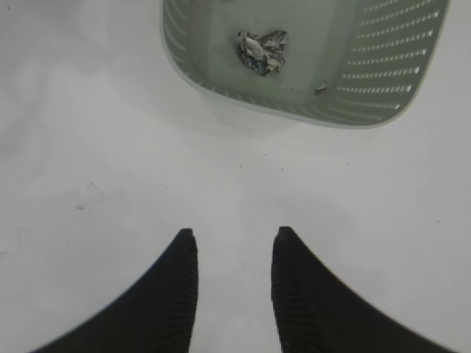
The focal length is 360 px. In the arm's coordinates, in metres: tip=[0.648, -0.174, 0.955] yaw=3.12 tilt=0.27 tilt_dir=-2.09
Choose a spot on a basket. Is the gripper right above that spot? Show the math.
Basket: at (370, 48)
Spot straight below the gripper: (201, 154)
Offset right in the picture ≈ 0.121 m
Offset up in the picture ≈ 0.079 m
Picture right, in the arm's axes = (cos(yaw), sin(yaw)) = (cos(3.12), sin(3.12)) = (-1.000, 0.022)
Picture up, in the arm's axes = (-sin(yaw), cos(yaw)) = (-0.022, -1.000)
Move = offset right * picture right + offset up * picture up = 0.121 * (-1.000, 0.022) + 0.079 * (-0.022, -1.000) = (-0.123, -0.076) m
Target = tip + move = (0.648, -0.174) + (-0.123, -0.076) = (0.525, -0.250) m
Distance to move = sqrt((-0.123)^2 + (-0.076)^2) = 0.145 m
Lined up (within 0.02 m)? 0.145 >= 0.02, so no
